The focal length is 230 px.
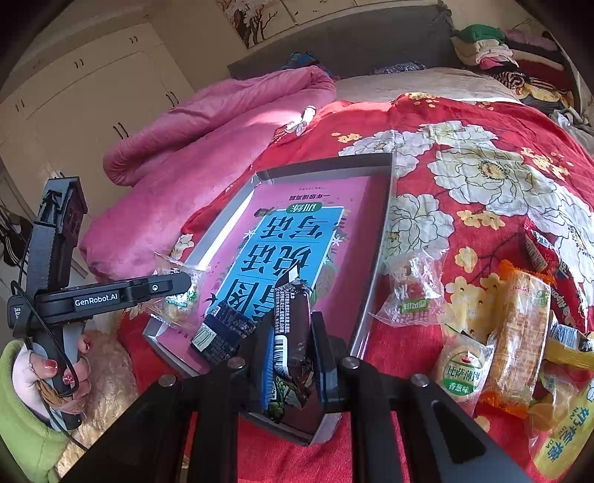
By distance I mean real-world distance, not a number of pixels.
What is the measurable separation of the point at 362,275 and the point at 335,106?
0.57m

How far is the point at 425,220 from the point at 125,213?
1.589 ft

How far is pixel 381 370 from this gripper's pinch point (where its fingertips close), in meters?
0.07

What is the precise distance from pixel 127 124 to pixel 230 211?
2415 millimetres

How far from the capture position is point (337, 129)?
426 millimetres

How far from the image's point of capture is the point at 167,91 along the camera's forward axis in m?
1.80

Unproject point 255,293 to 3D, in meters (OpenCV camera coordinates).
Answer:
(-0.040, 0.034, 0.226)

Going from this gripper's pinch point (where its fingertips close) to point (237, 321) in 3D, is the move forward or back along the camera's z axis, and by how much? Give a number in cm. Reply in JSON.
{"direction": "forward", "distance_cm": 5.4}

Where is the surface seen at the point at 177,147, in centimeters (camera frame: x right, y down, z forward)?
(-41.9, -40.2, 66.7)

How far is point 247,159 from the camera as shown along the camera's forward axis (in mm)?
468

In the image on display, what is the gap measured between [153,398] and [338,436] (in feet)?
0.39

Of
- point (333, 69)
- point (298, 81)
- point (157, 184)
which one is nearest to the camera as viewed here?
point (157, 184)

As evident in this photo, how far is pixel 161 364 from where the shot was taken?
0.690 feet

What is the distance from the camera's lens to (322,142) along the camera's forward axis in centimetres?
40.2

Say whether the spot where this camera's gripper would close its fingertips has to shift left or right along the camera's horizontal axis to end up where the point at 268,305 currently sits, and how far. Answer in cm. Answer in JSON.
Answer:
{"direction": "left", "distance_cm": 2.5}

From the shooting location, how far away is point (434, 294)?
12.3 centimetres

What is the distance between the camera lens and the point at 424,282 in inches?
5.10

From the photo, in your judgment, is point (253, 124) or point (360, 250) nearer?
point (360, 250)

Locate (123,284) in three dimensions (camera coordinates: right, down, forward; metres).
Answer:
(-0.116, 0.016, 0.123)

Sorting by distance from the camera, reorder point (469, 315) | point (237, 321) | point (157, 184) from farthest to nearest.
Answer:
1. point (157, 184)
2. point (237, 321)
3. point (469, 315)

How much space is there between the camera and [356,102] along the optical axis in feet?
1.76

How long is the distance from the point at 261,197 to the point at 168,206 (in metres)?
0.19

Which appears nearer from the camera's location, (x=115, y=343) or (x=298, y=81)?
(x=115, y=343)

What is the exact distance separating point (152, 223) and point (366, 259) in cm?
36.9

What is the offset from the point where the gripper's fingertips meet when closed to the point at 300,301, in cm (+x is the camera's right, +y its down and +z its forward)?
(0.2, -1.5, -1.0)

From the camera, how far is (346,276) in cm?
19.5
